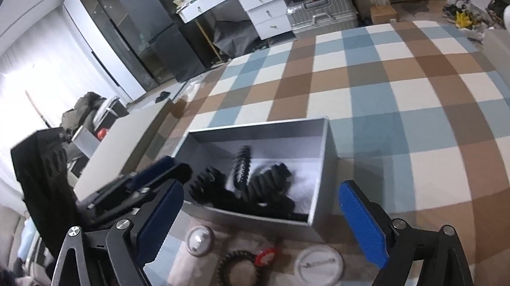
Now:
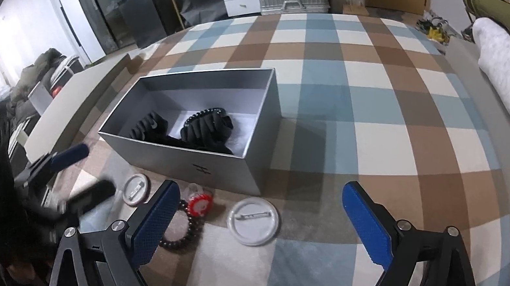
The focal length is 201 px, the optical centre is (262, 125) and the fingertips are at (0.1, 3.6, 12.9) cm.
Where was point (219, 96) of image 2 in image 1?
[274, 145]
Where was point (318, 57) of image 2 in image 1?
[363, 82]
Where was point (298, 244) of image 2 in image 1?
[361, 284]
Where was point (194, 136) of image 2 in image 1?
[255, 194]
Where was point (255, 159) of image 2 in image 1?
[319, 213]
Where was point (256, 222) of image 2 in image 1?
[321, 268]
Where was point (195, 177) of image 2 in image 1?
[260, 231]
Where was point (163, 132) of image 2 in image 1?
[222, 184]
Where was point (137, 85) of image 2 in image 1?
[188, 139]
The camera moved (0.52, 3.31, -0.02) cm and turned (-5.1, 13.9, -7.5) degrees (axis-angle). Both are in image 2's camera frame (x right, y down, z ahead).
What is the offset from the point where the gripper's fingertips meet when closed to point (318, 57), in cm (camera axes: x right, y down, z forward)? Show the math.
In image 1: (363, 82)
Lens distortion: too large to triangulate
Depth ≈ 29.2 cm
Right of the camera ≈ 8.7 cm
Down from the camera ≈ -10.5 cm
From the fingertips = (right, down, depth) − fingertips = (8.7, -10.5, 29.2) − (0.1, 3.6, 12.9) = (8.6, -14.1, 16.3) cm
Between the fingers? no
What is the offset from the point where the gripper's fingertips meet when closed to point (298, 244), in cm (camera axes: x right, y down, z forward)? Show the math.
In image 1: (361, 284)
Lens distortion: too large to triangulate
Depth ≈ 13.2 cm
Right of the camera ≈ 2.7 cm
Down from the camera ≈ 9.1 cm
From the fingertips = (right, down, depth) − fingertips = (2.7, 9.1, 13.2) − (0.1, 3.6, 12.9) = (2.6, 5.5, 0.3) cm
Between the fingers? no
